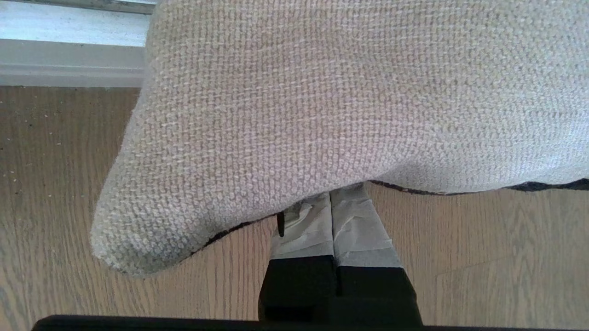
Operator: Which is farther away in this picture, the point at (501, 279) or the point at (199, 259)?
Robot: the point at (501, 279)
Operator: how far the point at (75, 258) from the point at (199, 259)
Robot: roughly 100 millimetres
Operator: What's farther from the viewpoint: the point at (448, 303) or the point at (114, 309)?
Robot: the point at (448, 303)
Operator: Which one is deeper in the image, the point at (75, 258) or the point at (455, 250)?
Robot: the point at (455, 250)
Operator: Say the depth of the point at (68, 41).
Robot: roughly 168 millimetres
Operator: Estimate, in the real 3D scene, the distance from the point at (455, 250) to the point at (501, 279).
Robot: roughly 105 millimetres
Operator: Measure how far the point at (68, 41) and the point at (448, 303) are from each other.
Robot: roughly 480 millimetres
